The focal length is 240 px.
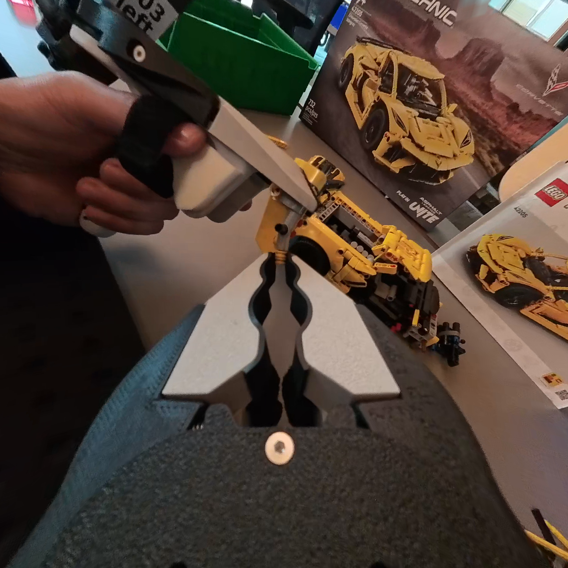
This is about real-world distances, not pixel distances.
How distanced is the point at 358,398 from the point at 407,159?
1.687 ft

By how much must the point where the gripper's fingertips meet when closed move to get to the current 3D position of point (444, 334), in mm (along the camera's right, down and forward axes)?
(198, 77, 140)

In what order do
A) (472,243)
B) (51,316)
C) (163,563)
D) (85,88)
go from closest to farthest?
1. (163,563)
2. (85,88)
3. (51,316)
4. (472,243)

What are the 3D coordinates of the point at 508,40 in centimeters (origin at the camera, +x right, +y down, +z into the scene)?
(30.8, -33.4, 32.7)

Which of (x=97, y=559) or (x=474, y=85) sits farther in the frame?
(x=474, y=85)

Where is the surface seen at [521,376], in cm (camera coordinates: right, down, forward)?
(33.8, 13.2, 33.8)

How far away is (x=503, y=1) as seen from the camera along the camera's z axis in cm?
243.1

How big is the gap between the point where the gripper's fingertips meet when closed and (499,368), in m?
0.372

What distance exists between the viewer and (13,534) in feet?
0.322

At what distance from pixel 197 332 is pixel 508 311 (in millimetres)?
448

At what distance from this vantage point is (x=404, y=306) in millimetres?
274

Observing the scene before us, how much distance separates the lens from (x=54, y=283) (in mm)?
155

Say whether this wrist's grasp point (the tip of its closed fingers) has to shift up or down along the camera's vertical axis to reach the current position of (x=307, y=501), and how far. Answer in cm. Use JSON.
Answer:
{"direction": "down", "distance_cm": 5.4}

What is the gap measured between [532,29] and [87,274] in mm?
4937

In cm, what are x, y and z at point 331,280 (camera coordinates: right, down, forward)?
(5.2, -0.3, 26.1)

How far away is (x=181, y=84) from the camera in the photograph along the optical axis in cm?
10.6

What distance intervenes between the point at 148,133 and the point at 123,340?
12.3 cm

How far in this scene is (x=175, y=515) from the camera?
0.135ft

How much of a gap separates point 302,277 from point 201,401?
6.8 cm

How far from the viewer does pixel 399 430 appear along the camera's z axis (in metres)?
0.056

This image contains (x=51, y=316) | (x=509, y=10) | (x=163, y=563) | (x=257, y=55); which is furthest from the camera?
(x=509, y=10)

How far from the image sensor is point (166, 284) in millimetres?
206

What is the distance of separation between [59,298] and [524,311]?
521 millimetres

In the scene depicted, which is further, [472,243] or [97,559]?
[472,243]

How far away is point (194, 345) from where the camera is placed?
0.078m

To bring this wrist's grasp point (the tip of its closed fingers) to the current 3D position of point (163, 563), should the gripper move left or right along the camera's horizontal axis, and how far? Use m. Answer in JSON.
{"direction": "left", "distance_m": 0.018}
